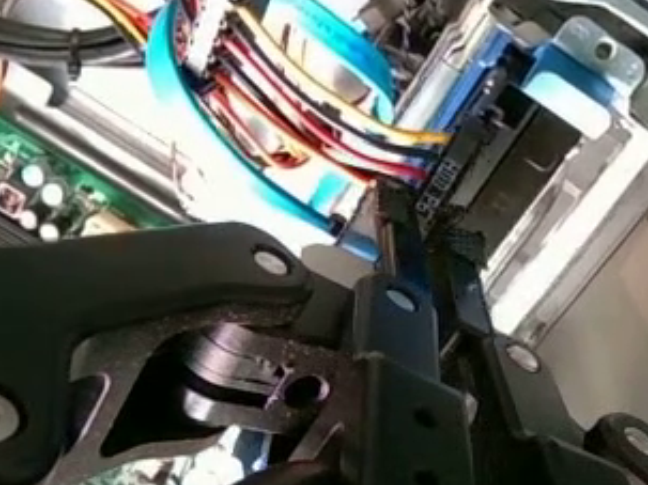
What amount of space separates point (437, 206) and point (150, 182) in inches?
7.59

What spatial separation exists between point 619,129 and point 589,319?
6.22 inches

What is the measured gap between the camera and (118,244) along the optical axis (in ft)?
0.33

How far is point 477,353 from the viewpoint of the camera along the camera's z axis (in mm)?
125

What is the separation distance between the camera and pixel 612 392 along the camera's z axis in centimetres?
25.7

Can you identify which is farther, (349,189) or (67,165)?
(67,165)

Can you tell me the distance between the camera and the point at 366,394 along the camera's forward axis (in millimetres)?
93

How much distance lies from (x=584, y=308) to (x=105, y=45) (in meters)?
0.20

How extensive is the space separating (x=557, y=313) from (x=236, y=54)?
217 mm

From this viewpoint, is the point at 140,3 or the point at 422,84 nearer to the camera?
the point at 422,84

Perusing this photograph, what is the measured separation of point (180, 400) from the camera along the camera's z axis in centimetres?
11.1

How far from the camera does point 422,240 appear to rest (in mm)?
152

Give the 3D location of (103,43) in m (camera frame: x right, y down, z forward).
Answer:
(-0.069, -0.062, 0.277)

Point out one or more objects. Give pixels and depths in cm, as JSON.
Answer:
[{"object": "disk", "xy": [488, 124], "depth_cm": 17.1}]

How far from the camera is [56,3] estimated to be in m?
0.33

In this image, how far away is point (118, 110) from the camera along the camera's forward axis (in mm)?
341

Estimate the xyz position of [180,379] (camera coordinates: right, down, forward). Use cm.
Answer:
(-1.9, 1.8, 11.0)
